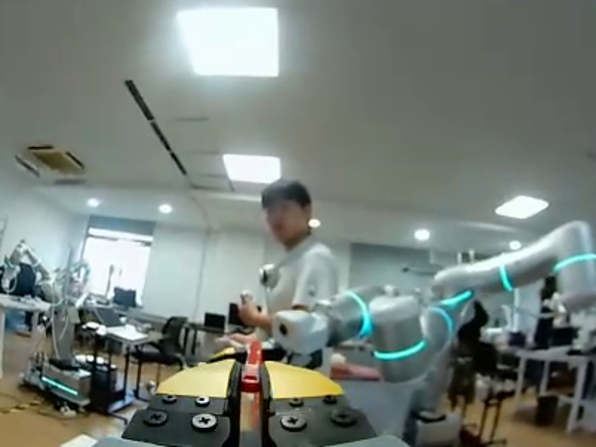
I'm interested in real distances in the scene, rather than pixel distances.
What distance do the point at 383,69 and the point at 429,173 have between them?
1.663 m

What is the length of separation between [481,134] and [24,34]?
146.89 inches

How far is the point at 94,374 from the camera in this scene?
1.994 metres

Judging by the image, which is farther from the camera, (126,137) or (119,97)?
(126,137)

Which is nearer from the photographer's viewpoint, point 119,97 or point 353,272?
point 119,97

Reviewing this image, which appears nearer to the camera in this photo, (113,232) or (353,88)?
(353,88)

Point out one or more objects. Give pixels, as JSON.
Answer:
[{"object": "red tape", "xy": [251, 372]}]

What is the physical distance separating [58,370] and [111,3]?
2.718 metres

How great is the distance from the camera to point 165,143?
288.6 centimetres

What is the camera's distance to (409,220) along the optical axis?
14.768 ft

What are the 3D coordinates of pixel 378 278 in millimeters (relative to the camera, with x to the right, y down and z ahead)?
(1401, 929, 5231)

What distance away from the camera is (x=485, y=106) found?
204.8cm

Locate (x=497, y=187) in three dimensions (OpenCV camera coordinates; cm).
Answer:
(249.3, -43.7, 331.8)

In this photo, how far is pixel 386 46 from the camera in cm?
169.1

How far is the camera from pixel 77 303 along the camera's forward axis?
2.440 metres

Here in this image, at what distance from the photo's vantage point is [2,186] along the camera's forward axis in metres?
3.156

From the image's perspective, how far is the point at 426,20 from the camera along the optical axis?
1.426 meters

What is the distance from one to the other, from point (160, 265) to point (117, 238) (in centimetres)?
96.5
